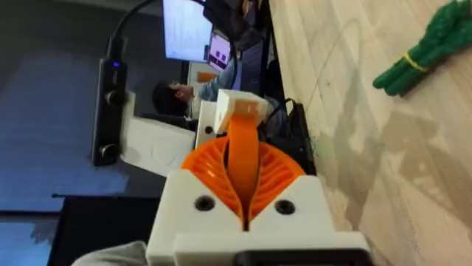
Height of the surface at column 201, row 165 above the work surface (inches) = 8.1
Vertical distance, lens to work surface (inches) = 8.4
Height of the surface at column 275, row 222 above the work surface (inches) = 7.3
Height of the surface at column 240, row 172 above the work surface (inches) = 7.4
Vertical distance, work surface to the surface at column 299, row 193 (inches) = 6.8
